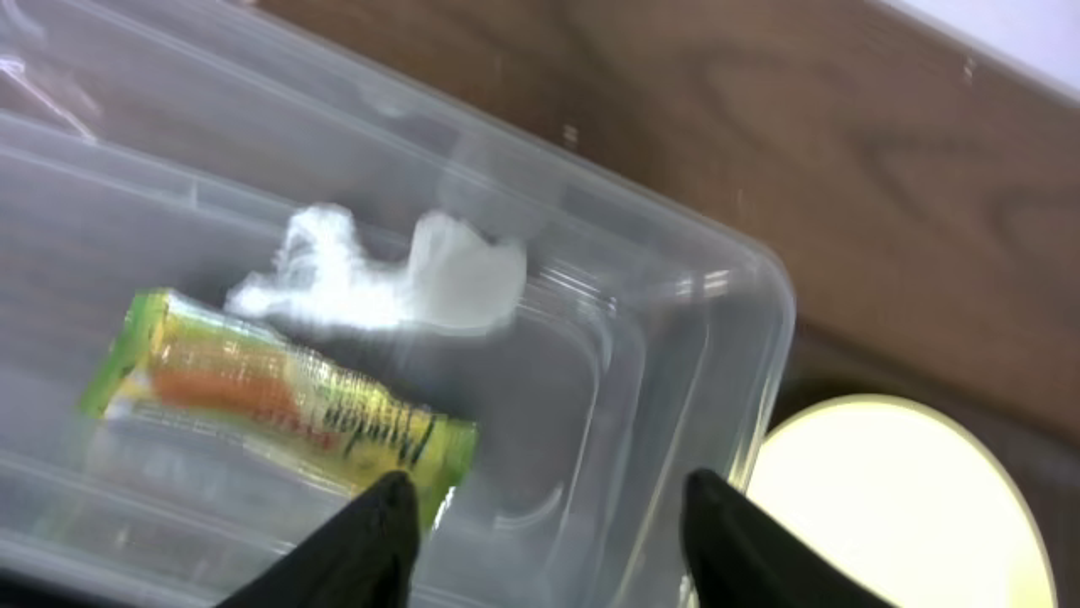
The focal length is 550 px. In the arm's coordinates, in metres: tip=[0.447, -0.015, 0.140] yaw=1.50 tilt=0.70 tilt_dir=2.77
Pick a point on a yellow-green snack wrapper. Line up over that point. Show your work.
Yellow-green snack wrapper: pixel (205, 372)
Spot straight below the gripper: (463, 454)
Offset right in the picture ≈ -0.093 m
Offset up in the picture ≈ 0.028 m
Picture right, in the arm's axes = (cos(yaw), sin(yaw)) = (cos(1.50), sin(1.50)) = (0.071, 0.997)
Picture up, in the arm's axes = (-sin(yaw), cos(yaw)) = (-0.997, 0.071)
Move = offset right × picture right + offset up × picture up = -0.093 × (0.071, 0.997) + 0.028 × (-0.997, 0.071) = (-0.035, -0.091) m
Goal = tip + move = (0.447, -0.015) + (-0.035, -0.091) = (0.412, -0.106) m
Length of the move = √((-0.035)² + (-0.091)²) = 0.097 m
Lined up already (within 0.02 m)? 0.097 ≥ 0.02, so no
